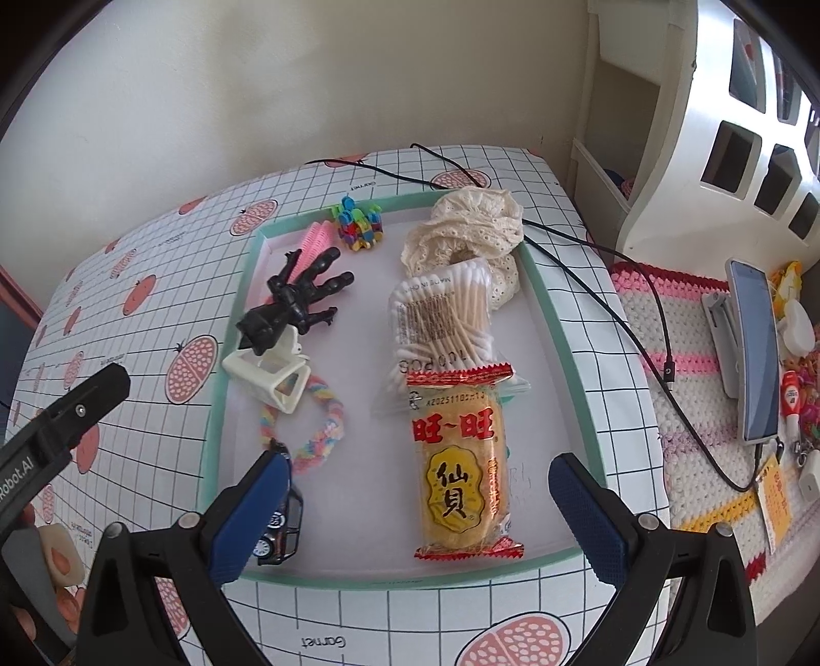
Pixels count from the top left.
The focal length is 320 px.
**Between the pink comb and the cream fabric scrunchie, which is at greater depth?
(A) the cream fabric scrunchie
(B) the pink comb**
(B) the pink comb

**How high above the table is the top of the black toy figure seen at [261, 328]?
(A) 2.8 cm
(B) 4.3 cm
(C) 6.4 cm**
(C) 6.4 cm

